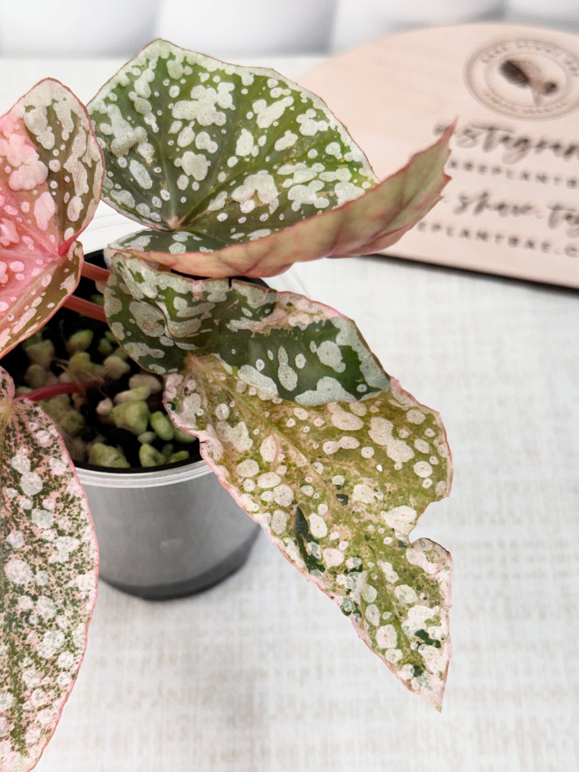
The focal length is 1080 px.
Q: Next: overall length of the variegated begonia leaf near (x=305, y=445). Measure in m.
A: 0.130 meters
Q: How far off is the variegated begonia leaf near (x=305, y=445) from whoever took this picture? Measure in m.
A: 0.276 meters
